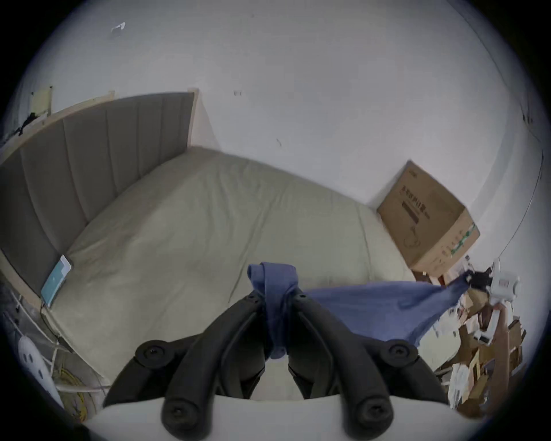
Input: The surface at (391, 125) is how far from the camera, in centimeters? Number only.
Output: 78.1
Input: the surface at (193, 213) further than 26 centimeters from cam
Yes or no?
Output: yes
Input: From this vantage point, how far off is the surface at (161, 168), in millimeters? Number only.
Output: 642
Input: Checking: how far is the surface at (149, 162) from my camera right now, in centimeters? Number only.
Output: 57.6
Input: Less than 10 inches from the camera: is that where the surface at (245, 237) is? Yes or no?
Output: no
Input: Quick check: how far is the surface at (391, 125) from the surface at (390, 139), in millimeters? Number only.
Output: 103
